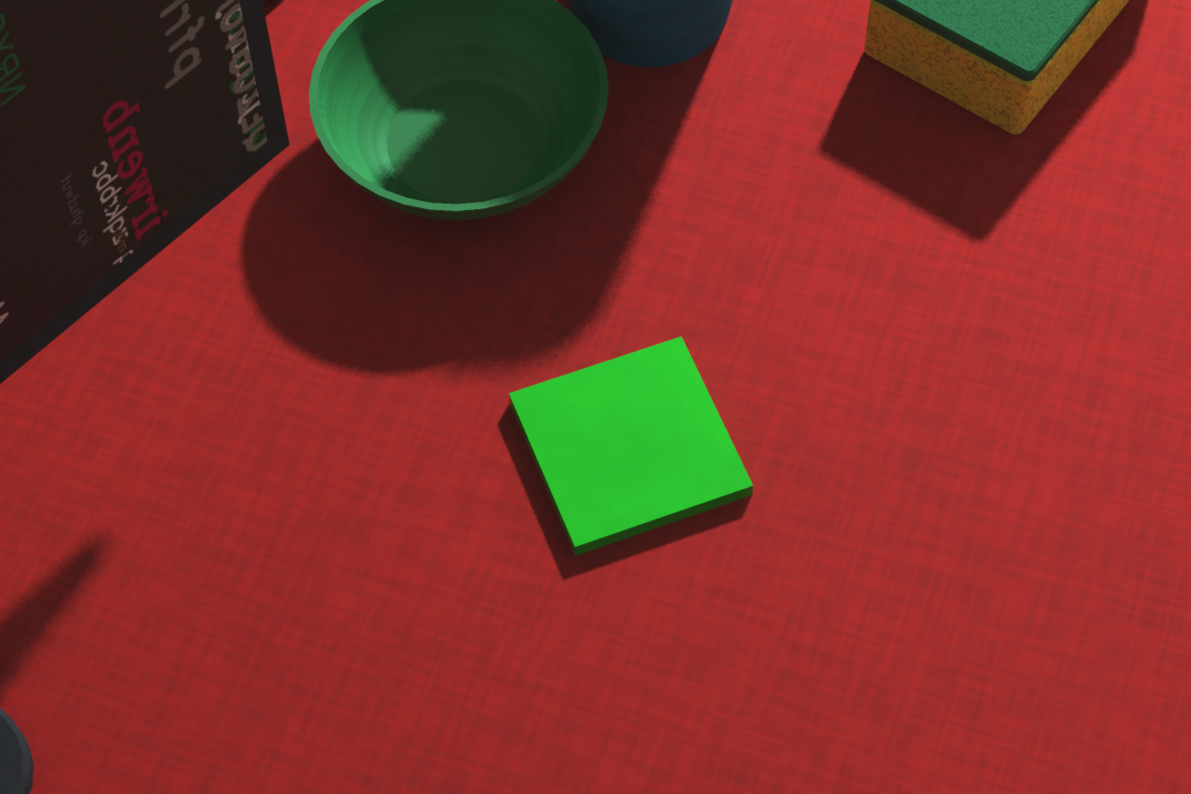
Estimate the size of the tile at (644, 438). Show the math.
Physical span ≈ 6.7 cm
Edges: (540, 475), (718, 413)
Span in the image = √((718 - 540)² + (475 - 413)²) = 188 px
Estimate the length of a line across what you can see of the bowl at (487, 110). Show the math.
Physical span ≈ 10.8 cm
Edges: (310, 110), (605, 110)
Span in the image = 605 - 310 = 295 px
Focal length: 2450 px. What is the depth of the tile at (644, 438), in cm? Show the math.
Distance = focal length · physical span / span in the image = 2450 · 6.7 / 188 = 87.3 cm
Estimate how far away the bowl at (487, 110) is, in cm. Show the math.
Distance = focal length · physical span / span in the image = 2450 · 10.8 / 295 = 89.7 cm
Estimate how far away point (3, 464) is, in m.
0.86
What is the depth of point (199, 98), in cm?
77.3
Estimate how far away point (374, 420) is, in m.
0.87
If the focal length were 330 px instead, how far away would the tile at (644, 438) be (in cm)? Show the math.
Distance = focal length · physical span / span in the image = 330 · 6.7 / 188 = 11.8 cm
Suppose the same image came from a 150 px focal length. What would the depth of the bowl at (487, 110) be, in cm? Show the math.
Distance = focal length · physical span / span in the image = 150 · 10.8 / 295 = 5.5 cm
